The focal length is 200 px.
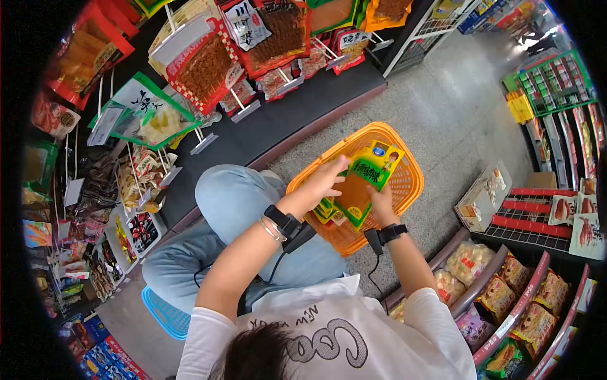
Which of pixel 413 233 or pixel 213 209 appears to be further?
pixel 413 233

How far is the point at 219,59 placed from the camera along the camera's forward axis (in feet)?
1.054

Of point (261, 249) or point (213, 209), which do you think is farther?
point (213, 209)

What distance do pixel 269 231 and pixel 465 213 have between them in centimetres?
96.1

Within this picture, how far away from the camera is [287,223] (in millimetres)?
322

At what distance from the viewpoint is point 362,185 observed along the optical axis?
56.1 cm

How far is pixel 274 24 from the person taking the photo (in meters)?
0.278

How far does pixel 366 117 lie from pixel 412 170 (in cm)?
39.6

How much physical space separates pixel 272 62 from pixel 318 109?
0.432 metres

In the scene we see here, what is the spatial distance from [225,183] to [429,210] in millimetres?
954

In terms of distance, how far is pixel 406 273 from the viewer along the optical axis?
373 millimetres

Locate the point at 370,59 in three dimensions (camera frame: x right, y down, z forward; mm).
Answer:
(250, -613, 741)

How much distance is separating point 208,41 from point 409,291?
697 mm

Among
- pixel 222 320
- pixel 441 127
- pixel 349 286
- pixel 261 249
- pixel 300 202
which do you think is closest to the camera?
pixel 222 320

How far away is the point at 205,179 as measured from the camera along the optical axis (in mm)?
365

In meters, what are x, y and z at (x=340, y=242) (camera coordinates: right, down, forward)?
(0.086, 0.194, 0.706)

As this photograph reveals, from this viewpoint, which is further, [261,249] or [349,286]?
[349,286]

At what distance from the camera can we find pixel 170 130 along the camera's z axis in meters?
0.359

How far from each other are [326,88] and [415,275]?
0.759 meters

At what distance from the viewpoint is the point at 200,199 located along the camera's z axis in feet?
1.203

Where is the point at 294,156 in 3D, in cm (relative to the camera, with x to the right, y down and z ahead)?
(-10.2, -14.8, 85.0)

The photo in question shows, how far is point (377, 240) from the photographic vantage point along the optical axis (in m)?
0.454

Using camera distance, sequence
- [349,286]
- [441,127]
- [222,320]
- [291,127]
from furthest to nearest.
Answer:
1. [441,127]
2. [291,127]
3. [349,286]
4. [222,320]
